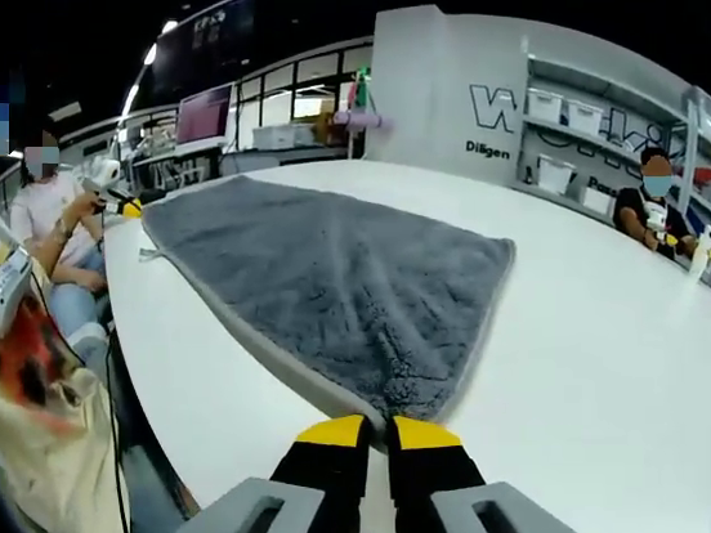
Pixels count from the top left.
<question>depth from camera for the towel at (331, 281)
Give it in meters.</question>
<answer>The depth is 0.225 meters.</answer>
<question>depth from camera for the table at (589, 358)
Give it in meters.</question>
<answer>The depth is 0.142 meters.</answer>
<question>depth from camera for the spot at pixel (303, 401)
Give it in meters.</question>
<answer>The depth is 0.125 meters.</answer>
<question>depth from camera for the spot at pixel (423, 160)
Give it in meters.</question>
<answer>The depth is 2.721 meters.</answer>
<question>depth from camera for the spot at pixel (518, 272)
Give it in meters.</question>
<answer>The depth is 0.265 meters.</answer>
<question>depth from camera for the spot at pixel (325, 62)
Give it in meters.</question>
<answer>The depth is 3.534 meters.</answer>
